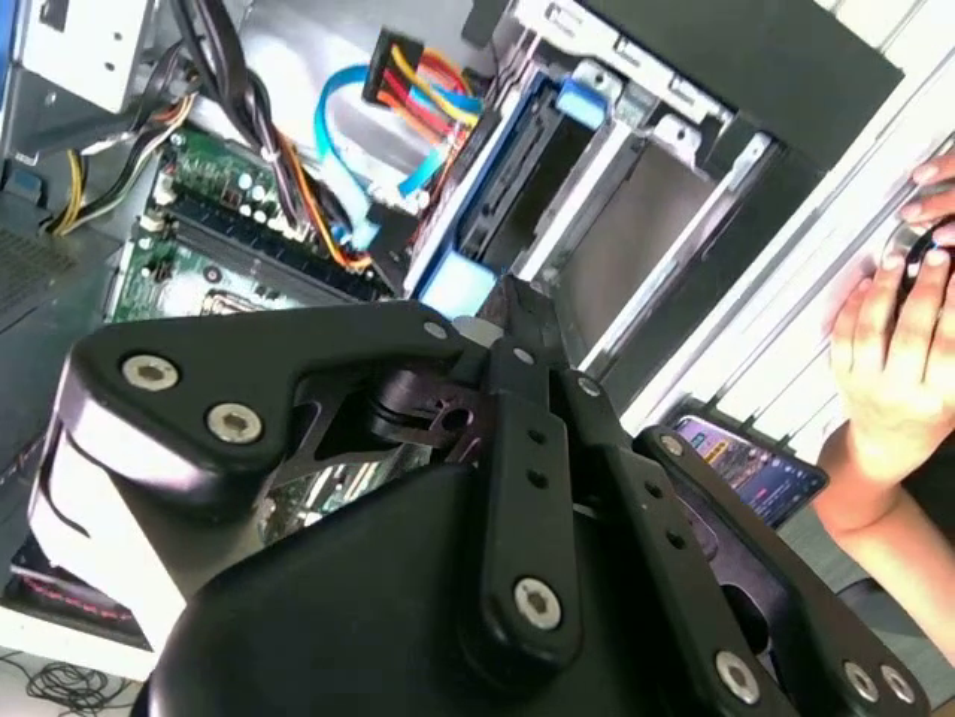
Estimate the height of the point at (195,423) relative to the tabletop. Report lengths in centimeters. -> 32.0 cm
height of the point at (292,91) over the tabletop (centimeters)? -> 0.0 cm
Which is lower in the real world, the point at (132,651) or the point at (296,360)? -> The point at (132,651)
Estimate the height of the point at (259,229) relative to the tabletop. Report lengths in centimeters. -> 2.4 cm
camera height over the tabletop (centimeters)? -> 37.5 cm
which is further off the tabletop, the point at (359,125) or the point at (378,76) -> The point at (378,76)
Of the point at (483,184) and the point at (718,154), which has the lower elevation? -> The point at (483,184)
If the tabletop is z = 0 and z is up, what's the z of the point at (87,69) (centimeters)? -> 16.2 cm
